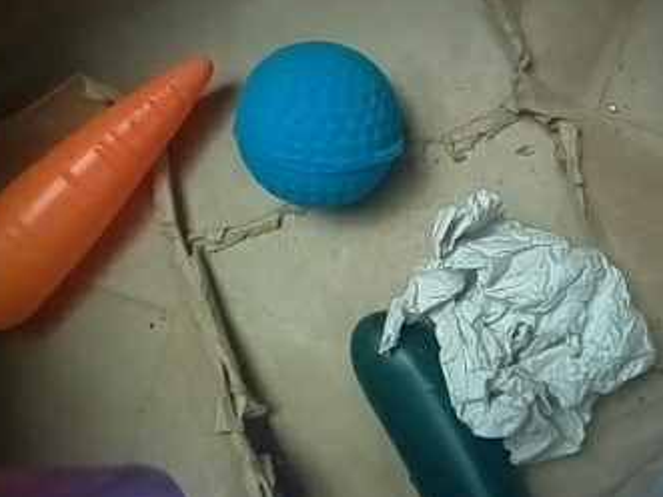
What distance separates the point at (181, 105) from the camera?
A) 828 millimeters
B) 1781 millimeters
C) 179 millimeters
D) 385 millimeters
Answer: C) 179 millimeters
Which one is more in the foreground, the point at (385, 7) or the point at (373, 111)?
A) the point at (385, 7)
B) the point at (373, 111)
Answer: B) the point at (373, 111)
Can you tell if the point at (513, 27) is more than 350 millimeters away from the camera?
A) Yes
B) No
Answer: B) No
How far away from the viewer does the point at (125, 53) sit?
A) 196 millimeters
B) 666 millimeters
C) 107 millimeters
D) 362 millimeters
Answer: A) 196 millimeters
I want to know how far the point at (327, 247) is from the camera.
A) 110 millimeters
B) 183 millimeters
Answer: B) 183 millimeters
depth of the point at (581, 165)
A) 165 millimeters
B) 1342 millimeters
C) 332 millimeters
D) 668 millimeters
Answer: A) 165 millimeters
